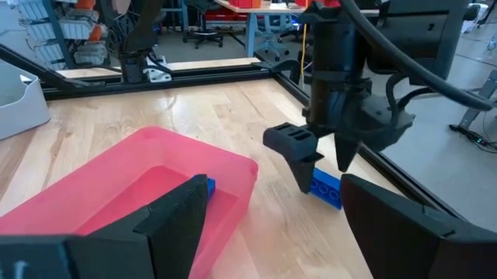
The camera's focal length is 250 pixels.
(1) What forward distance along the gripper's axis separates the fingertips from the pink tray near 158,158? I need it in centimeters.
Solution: About 25 centimeters.
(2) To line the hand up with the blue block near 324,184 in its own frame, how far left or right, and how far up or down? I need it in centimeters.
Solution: Move the gripper 9 centimeters to the right and 12 centimeters down.
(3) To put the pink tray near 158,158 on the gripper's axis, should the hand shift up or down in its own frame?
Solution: In the end effector's frame, pointing straight at the pink tray near 158,158 requires the gripper to move down.
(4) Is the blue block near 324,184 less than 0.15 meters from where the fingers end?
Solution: nope
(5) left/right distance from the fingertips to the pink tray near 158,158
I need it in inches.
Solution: 6 inches to the left or so.
